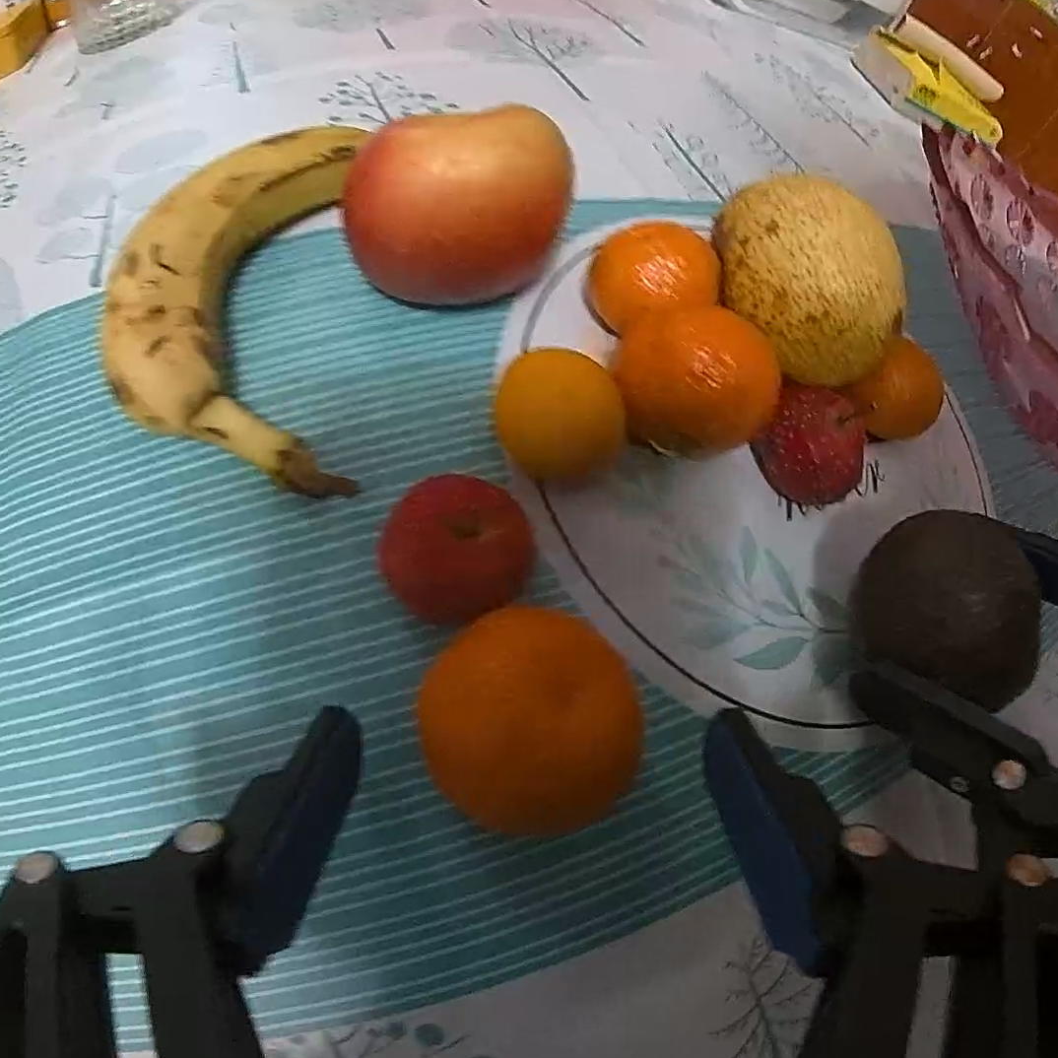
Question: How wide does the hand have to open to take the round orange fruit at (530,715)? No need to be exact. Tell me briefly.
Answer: The round orange fruit at (530,715) is roughly 43 mm across.

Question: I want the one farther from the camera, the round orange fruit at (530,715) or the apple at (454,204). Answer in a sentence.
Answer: Of the round orange fruit at (530,715) and the apple at (454,204), the one with the larger depth is the apple.

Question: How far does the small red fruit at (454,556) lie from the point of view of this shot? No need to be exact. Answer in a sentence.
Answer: The image puts the small red fruit at (454,556) at a depth of 120 mm.

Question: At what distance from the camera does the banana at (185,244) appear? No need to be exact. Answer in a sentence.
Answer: The z-distance from the camera to the banana at (185,244) is 135 mm.

